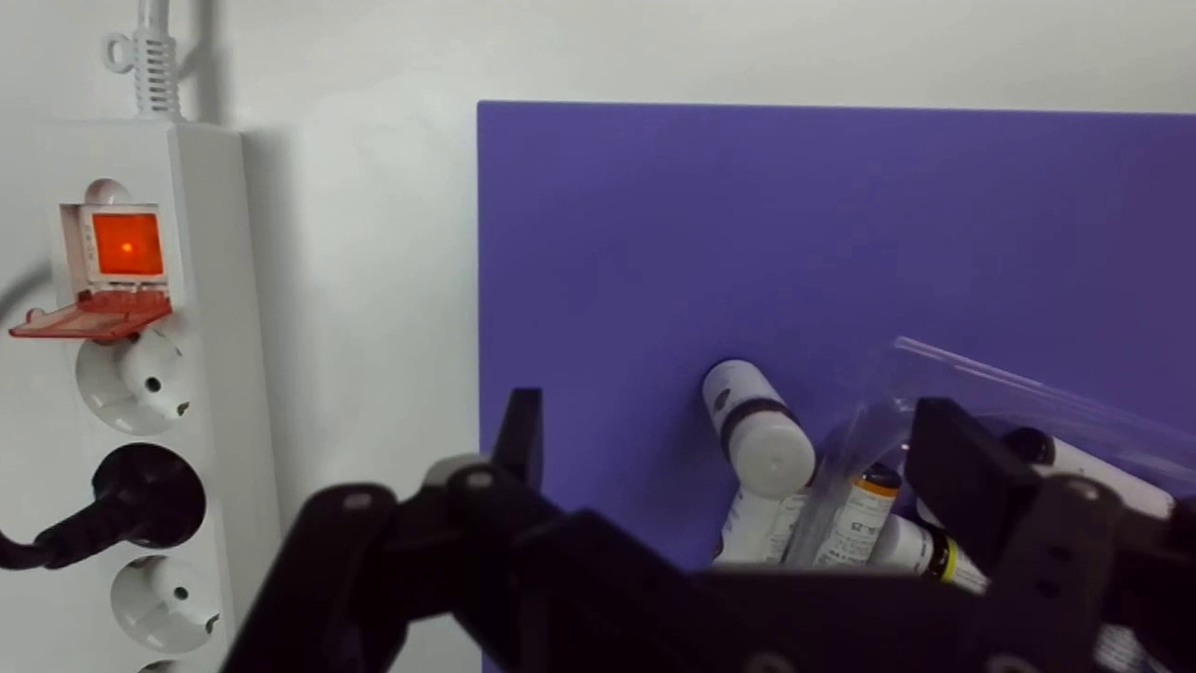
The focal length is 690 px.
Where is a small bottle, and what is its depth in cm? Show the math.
Location: (761, 436)
Opposite edges: (722, 445), (791, 411)
Apparent size = √((791 − 722)² + (445 − 411)²) = 77 px
True size ≈ 2.2 cm
Distance from the camera = focal length × true size ÷ apparent size = 690 × 2.2 ÷ 77 = 19.7 cm
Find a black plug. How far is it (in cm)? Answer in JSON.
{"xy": [147, 510], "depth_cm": 22.8}
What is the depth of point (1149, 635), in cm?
11.5
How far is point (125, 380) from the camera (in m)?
0.25
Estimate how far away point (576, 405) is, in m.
0.27
